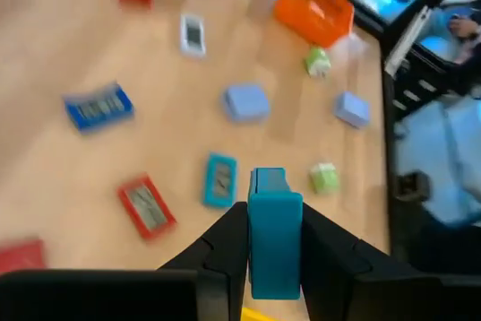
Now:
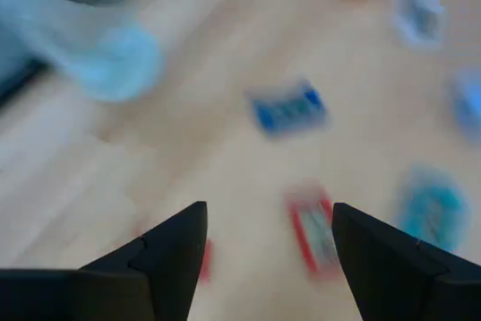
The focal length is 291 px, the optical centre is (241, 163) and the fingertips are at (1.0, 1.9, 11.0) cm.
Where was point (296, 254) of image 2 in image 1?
[130, 224]
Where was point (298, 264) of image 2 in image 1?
[132, 230]
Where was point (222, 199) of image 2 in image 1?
[47, 196]
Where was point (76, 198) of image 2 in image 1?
out of view
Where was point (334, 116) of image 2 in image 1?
[141, 110]
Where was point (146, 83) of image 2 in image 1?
out of view
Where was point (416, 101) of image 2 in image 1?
[198, 98]
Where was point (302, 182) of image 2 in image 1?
[125, 169]
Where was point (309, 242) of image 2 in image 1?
[138, 212]
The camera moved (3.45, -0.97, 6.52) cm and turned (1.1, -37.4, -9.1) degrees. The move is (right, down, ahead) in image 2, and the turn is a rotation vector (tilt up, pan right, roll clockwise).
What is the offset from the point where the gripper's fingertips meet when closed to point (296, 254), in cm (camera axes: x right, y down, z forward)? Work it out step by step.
Same point in image 1: (130, 224)
Lens distortion: small
Corrected for the turn = (130, 224) rotated by (-1.1, 37.4, 9.1) degrees = (318, 225)
Shift in y = 225 - 254 = -29 px
Pixels from centre = 225 - 163 = 62 px
Depth = (focal length * move down - pixels from centre * move ahead) / shift = (291 * (-0.97) - 62 * 6.52) / (-29) = (-282.27 - 404.24) / (-29) = -686.51 / (-29) = 23.7 cm
Right of the camera = (x - centre x) * depth / focal length = (296 - 241) * 23.7 / 291 = 4.5 cm
Down from the camera = (y - centre y) * depth / focal length = (254 - 163) * 23.7 / 291 = 7.4 cm
Offset = (right, down, depth) - fingertips = (4.5, 7.4, 23.7) - (1.0, 1.9, 11.0) = (3.5, 5.5, 12.7) cm
Between the fingers? no
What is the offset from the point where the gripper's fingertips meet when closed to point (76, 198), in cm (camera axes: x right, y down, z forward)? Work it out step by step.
Same point in image 1: out of view, so can't triangulate
Depth by eye ~ 28.3 cm
Right of the camera ~ -16.2 cm
Down from the camera ~ 3.4 cm
Offset = (right, down, depth) - fingertips = (-16.2, 3.4, 28.3) - (1.0, 1.9, 11.0) = (-17.2, 1.5, 17.3) cm
Between the fingers? no
